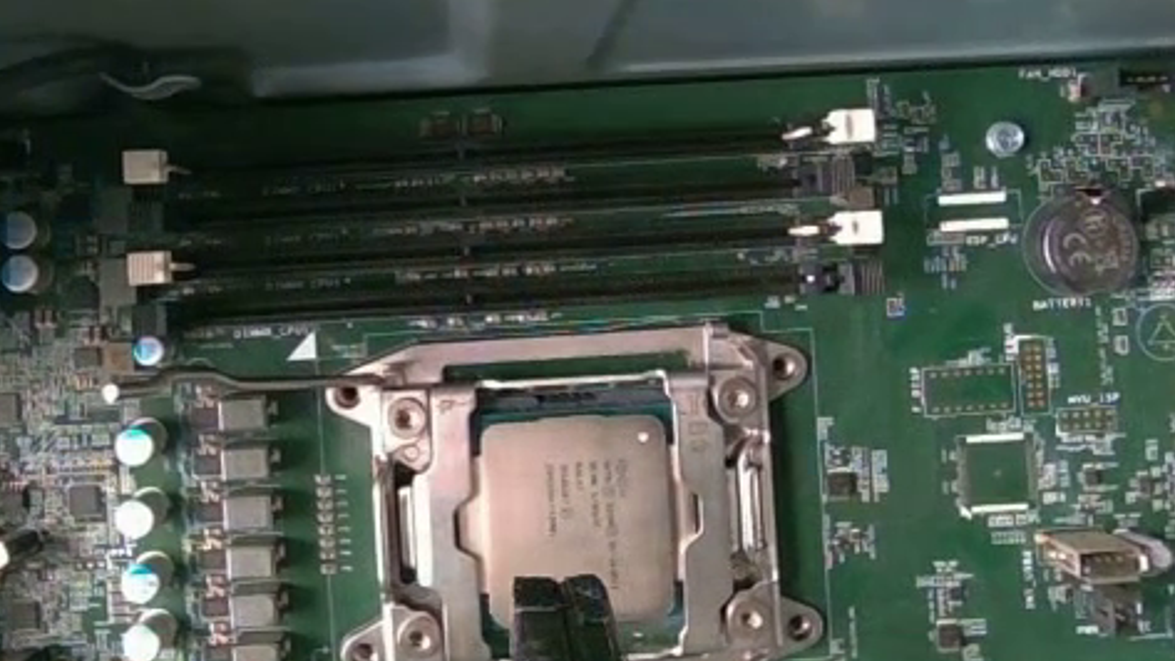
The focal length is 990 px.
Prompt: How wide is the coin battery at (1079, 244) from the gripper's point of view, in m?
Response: About 0.023 metres.

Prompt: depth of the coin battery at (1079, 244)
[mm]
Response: About 208 millimetres.

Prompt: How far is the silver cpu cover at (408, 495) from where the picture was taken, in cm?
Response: About 20.6 centimetres.

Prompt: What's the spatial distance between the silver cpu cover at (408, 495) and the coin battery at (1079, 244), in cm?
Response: About 15.2 centimetres.

